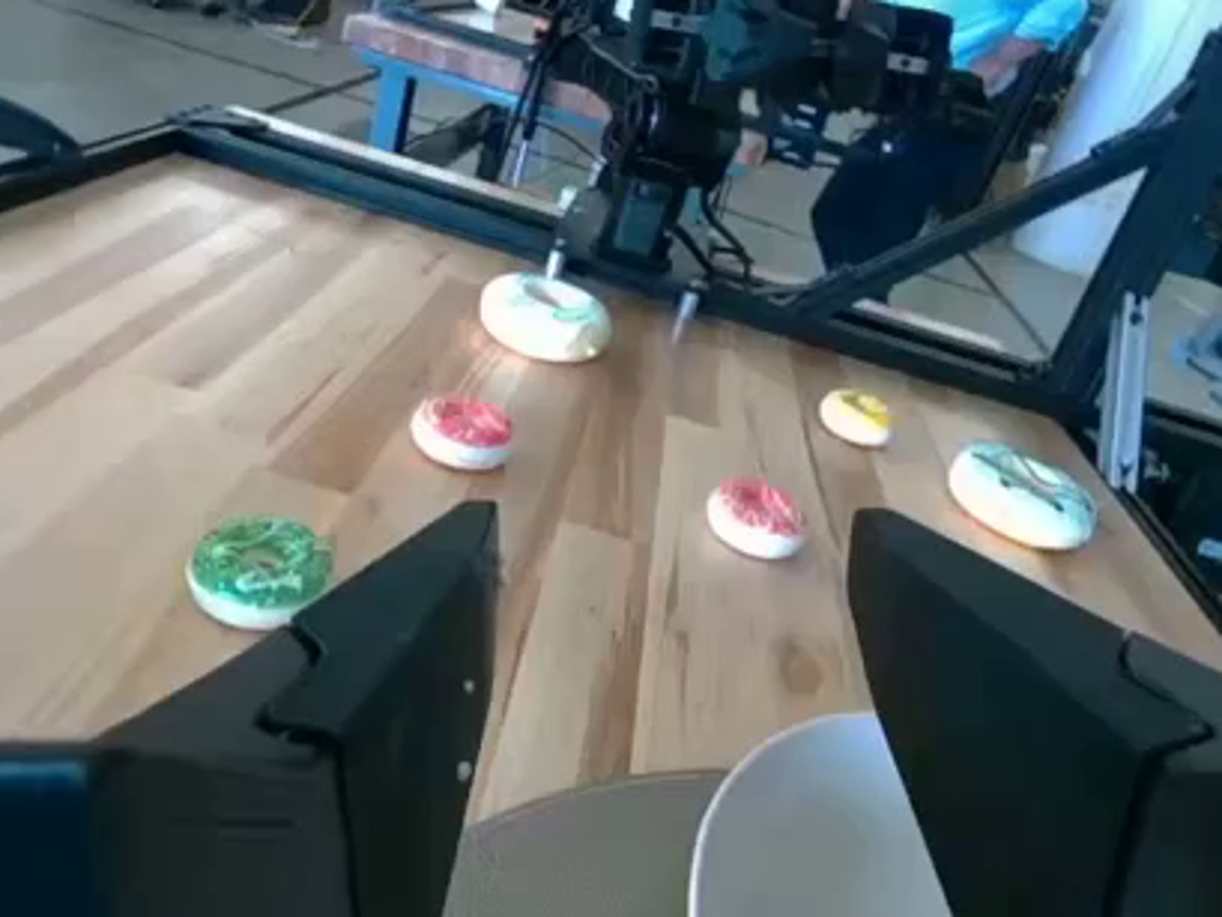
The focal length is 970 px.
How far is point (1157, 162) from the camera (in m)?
0.695
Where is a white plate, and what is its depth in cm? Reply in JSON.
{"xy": [811, 846], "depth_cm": 25.9}
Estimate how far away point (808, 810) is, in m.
0.259
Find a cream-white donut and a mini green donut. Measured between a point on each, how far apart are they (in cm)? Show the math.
Cream-white donut: pixel (545, 318), depth ≈ 60.2 cm
Mini green donut: pixel (264, 560), depth ≈ 33.5 cm
Offset across the image ≈ 13.1 cm
Depth offset = 60.2 - 33.5 = 26.7 cm
Total distance = √(offset across the image² + depth offset²) = √(13.1² + 26.7²) = 29.7 cm
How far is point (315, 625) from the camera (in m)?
0.073
